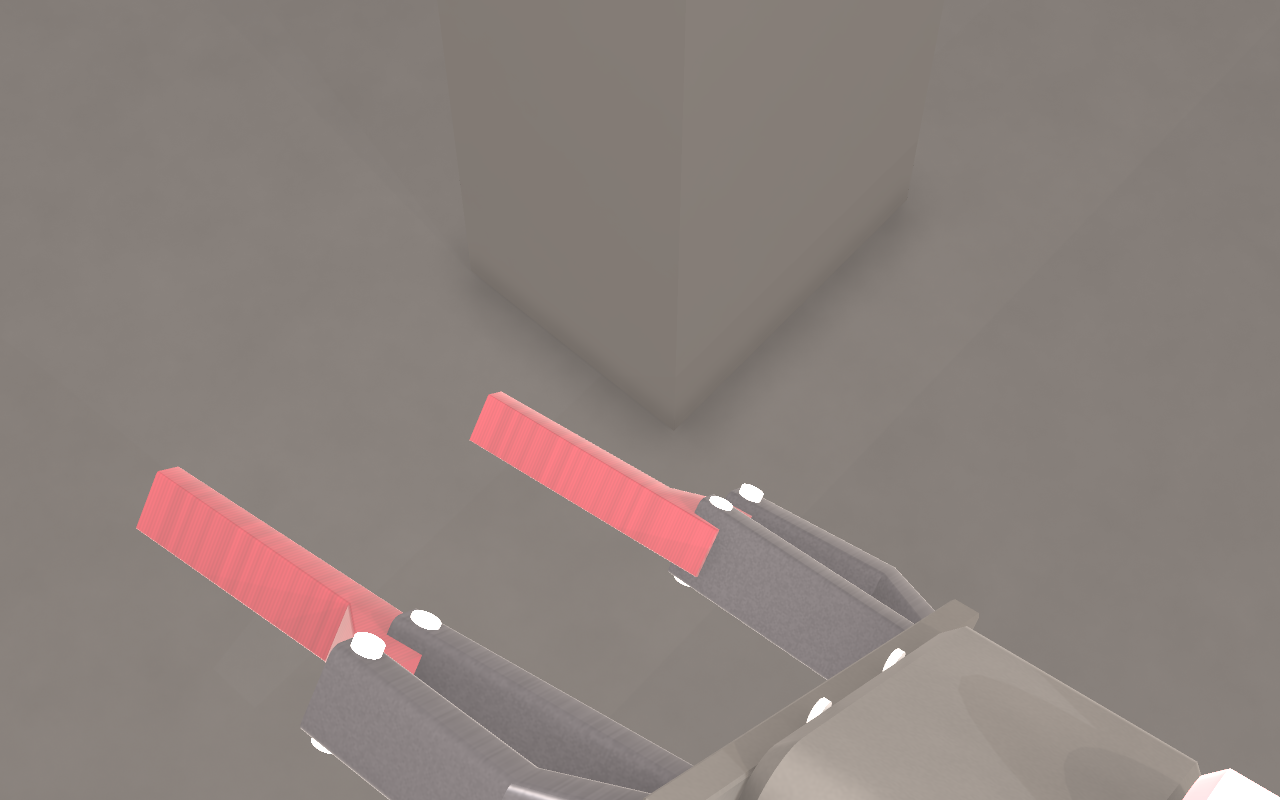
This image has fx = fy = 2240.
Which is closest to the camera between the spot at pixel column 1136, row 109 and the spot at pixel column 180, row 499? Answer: The spot at pixel column 180, row 499
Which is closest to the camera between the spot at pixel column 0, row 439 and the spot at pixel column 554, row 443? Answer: The spot at pixel column 554, row 443
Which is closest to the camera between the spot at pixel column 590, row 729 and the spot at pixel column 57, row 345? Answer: The spot at pixel column 590, row 729
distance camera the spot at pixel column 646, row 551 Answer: ~155 cm
